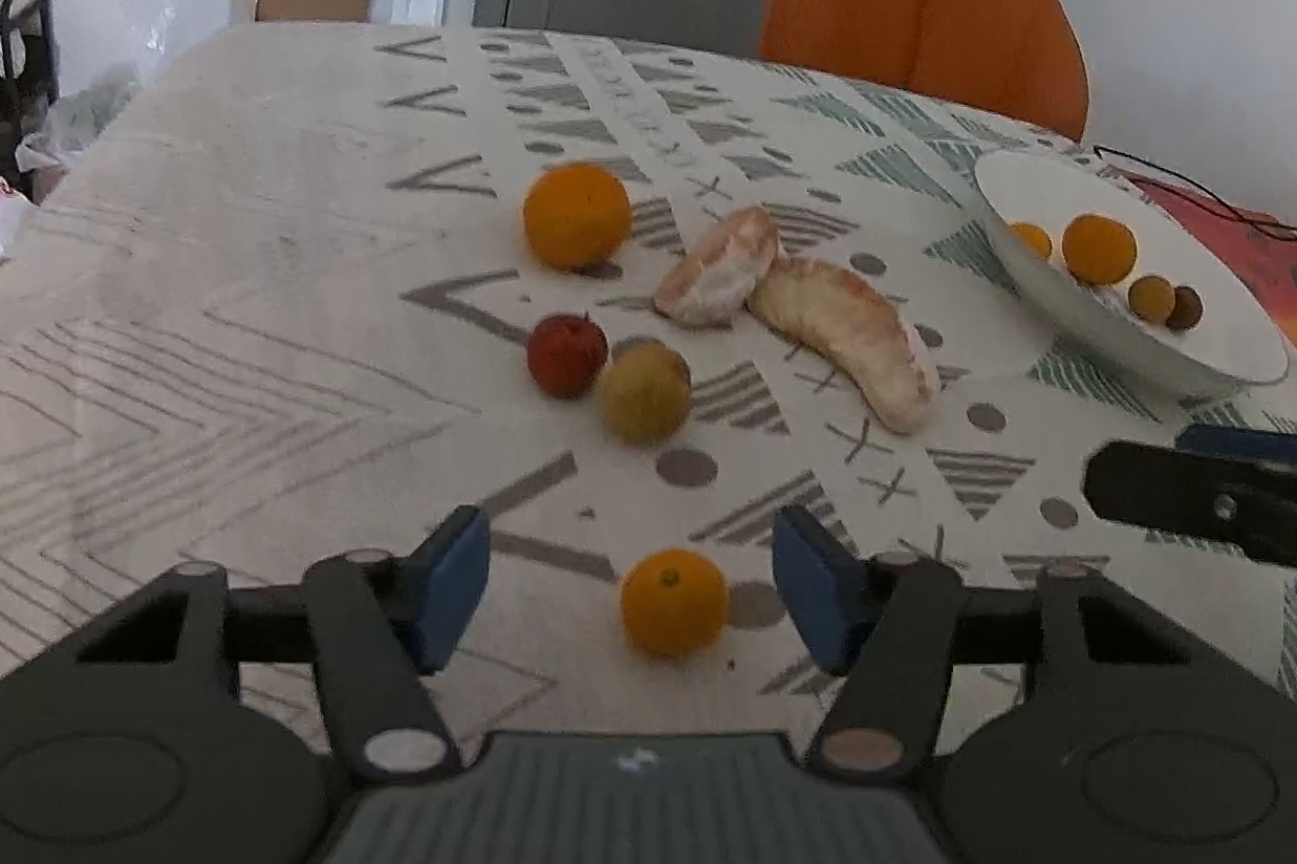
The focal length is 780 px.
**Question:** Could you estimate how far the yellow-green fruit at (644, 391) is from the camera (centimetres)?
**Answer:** 21.4cm

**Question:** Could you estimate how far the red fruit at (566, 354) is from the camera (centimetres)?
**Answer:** 22.4cm

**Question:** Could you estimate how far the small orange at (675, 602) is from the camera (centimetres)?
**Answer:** 16.4cm

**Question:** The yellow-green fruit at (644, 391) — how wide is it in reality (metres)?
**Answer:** 0.027m

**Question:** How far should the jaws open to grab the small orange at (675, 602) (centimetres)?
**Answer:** 2.5cm

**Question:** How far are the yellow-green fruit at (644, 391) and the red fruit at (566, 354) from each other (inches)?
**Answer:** 1.0in

